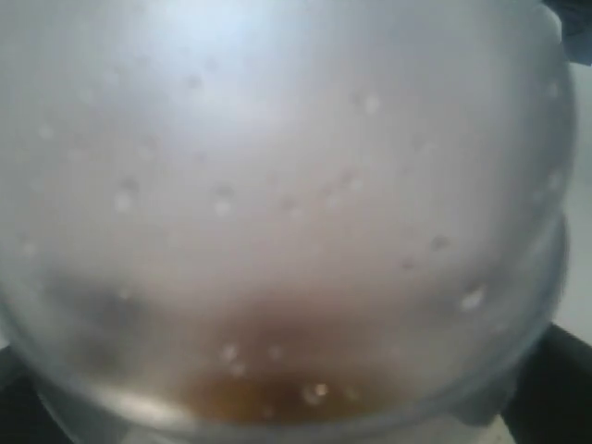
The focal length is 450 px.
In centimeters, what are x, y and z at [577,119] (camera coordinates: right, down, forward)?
(23.7, -6.9, 38.6)

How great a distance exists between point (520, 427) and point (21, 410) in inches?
3.97

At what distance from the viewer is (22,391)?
0.080 m

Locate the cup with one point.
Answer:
(296, 213)

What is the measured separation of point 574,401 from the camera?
8.4 cm

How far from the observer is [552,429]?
9.0cm

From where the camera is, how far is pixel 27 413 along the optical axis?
0.082 meters

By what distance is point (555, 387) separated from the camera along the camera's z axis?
8.9cm

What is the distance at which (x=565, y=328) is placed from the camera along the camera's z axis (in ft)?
0.745

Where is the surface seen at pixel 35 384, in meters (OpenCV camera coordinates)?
(-0.048, 0.034, 0.085)

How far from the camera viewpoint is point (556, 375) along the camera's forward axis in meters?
0.089

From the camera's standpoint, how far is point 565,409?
0.283ft
